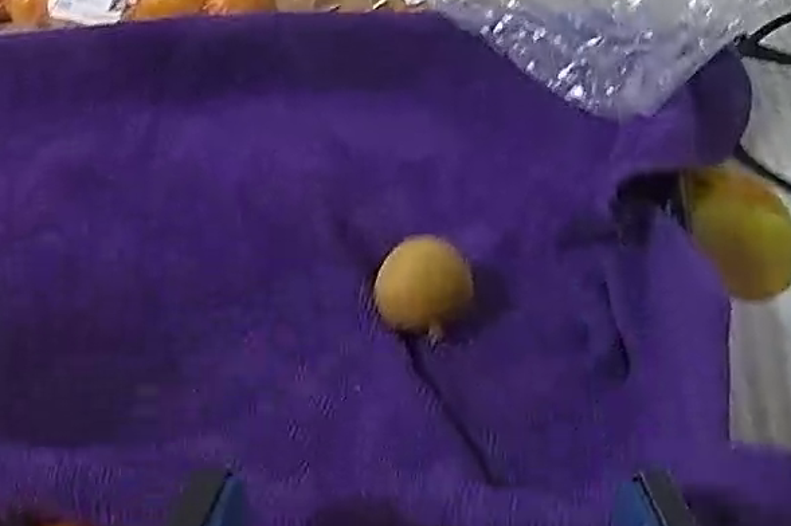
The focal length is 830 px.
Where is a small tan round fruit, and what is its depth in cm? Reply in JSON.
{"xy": [427, 289], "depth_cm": 20.4}
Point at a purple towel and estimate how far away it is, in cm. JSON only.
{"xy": [144, 228], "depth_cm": 25.6}
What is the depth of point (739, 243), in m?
0.245
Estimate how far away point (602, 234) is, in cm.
20.8
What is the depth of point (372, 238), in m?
0.242
